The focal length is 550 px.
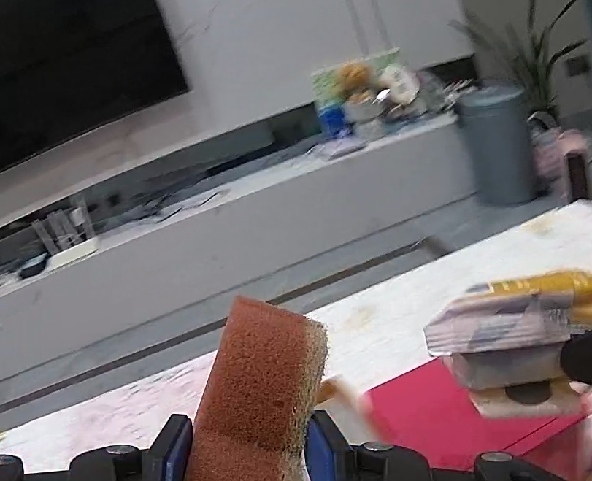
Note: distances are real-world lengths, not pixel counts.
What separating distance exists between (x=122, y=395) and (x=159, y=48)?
1.341 metres

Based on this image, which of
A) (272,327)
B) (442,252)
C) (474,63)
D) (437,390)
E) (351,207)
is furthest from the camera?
(474,63)

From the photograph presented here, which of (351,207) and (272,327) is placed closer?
(272,327)

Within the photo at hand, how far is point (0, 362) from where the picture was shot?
167.5 cm

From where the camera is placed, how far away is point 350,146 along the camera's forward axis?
1.864 m

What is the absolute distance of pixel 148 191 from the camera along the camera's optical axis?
190.0cm

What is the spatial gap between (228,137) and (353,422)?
1.686 metres

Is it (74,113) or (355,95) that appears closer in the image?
(74,113)

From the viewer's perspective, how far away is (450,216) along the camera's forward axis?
6.030ft

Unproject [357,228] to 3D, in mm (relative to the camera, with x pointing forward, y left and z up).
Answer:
(1866, -209, 44)

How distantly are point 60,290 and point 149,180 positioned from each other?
49.8 centimetres

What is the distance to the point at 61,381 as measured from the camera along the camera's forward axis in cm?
158.0

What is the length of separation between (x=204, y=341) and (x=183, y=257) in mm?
316

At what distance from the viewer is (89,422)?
60.7cm

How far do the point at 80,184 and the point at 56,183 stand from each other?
88 mm

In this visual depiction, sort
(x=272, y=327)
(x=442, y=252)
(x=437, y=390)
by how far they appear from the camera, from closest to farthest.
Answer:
(x=272, y=327), (x=437, y=390), (x=442, y=252)

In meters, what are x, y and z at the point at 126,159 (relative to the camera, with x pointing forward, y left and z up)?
(1.837, 0.585, 0.291)

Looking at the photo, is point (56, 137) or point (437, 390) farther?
point (56, 137)

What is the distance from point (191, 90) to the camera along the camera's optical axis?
5.989 feet

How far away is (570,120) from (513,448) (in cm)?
242.7

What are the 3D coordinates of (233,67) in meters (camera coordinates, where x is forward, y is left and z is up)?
(1.841, 0.210, 0.608)

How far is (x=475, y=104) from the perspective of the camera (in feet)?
5.565

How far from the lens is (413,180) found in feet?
6.136
